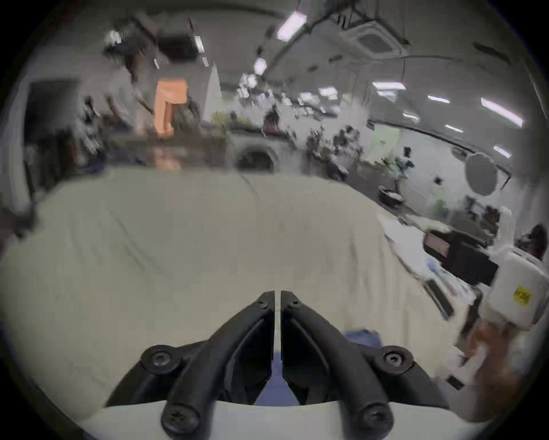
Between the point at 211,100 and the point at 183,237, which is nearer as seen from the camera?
the point at 183,237

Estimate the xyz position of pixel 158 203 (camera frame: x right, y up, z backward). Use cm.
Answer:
(-39.5, 5.8, -46.3)

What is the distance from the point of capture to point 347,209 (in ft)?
2.433

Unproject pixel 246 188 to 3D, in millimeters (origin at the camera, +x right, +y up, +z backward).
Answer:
(-125, 143, -711)

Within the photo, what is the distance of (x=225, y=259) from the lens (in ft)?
1.129

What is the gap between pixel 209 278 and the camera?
0.965ft

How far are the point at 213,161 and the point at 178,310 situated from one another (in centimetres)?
137.5

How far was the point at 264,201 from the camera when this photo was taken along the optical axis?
2.052 feet

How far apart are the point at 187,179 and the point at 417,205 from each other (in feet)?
15.719

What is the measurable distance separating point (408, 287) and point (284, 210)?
0.490m

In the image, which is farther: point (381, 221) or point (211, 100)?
point (211, 100)

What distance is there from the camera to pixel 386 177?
12.481 ft

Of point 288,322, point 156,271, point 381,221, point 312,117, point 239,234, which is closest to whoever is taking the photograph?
point 288,322

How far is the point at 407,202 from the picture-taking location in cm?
338.9

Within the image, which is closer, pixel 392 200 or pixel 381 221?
pixel 381 221

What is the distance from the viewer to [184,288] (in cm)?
25.7

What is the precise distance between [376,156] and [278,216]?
17.436ft

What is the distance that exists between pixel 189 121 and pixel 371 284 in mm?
1501

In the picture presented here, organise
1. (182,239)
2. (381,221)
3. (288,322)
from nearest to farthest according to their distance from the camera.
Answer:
(288,322) → (182,239) → (381,221)

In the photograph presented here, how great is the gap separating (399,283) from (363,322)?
0.209 meters

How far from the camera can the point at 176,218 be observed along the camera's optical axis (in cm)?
41.9

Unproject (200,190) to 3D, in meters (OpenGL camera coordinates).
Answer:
(-0.300, 0.120, -0.607)

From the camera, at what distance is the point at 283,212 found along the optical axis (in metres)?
0.579
